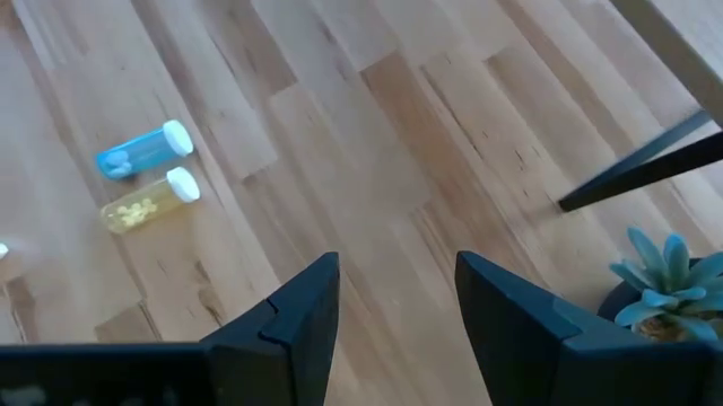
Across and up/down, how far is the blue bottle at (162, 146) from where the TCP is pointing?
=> Left by 16.3 cm / up by 0.1 cm.
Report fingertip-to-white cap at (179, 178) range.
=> 21.2 cm.
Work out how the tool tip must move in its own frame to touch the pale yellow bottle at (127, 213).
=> Left by 19.3 cm / down by 4.8 cm / forward by 15.7 cm.
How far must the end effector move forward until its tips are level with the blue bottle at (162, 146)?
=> 16.8 cm.
